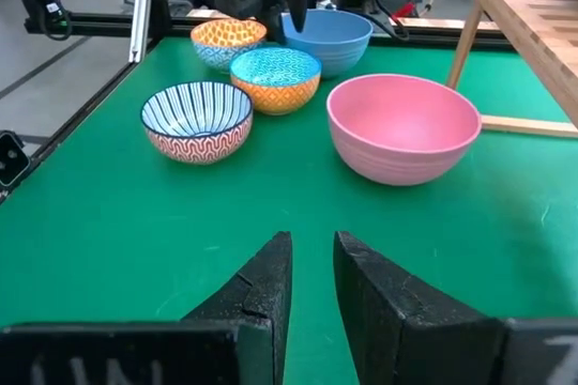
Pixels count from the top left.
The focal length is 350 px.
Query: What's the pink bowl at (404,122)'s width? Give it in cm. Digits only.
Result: 13.7
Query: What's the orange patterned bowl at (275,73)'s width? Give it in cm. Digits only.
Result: 10.5
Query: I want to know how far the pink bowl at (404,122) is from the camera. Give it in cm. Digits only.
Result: 41.0
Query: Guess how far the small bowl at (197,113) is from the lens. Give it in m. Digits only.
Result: 0.428
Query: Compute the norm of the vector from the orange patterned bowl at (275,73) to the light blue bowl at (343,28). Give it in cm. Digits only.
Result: 17.1
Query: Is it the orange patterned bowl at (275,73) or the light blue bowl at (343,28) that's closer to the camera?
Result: orange patterned bowl
